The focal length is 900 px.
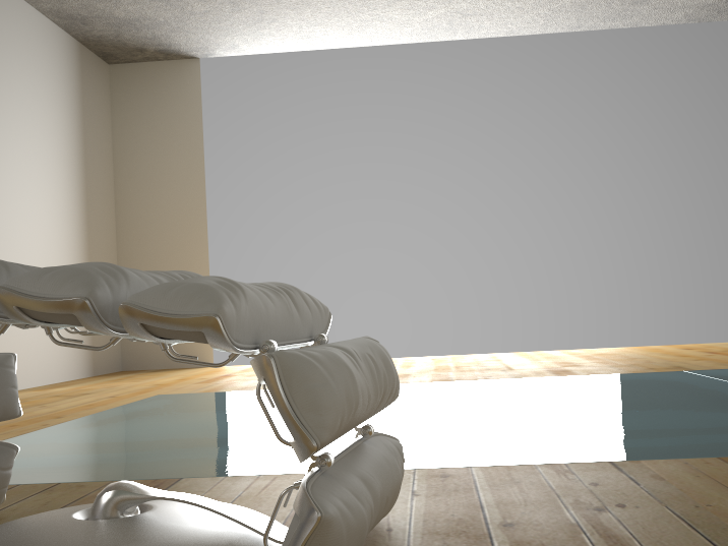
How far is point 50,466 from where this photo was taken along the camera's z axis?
225 cm

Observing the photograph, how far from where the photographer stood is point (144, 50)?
22.7ft

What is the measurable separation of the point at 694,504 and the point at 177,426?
1931 millimetres

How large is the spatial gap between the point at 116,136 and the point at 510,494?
622 centimetres

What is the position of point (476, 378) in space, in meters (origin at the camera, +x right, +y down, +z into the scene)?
(0.55, 0.52, 4.43)

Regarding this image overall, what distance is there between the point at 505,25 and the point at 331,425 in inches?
244

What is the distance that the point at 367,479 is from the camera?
1216 millimetres

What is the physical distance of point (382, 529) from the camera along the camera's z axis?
4.62 feet

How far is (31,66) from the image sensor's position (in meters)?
5.82

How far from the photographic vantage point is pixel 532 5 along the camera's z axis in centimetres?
633

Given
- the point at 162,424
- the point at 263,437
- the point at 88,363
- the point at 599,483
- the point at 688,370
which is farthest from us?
the point at 88,363

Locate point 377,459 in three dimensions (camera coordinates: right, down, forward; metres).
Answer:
(0.02, 0.28, 1.33)

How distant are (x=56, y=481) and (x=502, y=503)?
1045 mm

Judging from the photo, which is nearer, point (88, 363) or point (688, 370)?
point (688, 370)

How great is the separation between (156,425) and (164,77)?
4.72 m

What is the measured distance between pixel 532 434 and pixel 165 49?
5.40 m

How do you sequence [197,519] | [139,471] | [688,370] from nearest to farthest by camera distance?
[197,519]
[139,471]
[688,370]

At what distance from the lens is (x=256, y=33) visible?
21.8 ft

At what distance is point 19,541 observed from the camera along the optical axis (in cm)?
122

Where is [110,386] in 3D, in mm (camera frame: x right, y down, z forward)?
(-1478, 664, 5256)

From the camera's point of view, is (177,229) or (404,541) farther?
(177,229)

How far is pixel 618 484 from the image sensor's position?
1659 mm

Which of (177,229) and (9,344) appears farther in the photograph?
(177,229)
